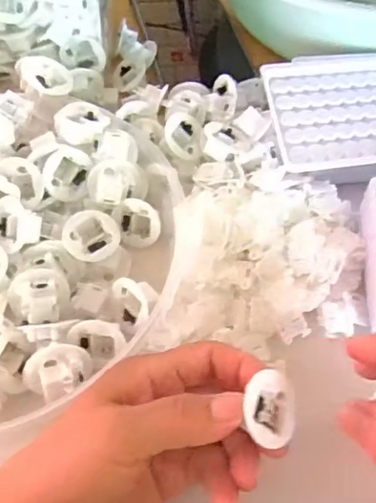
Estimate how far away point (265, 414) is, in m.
0.240
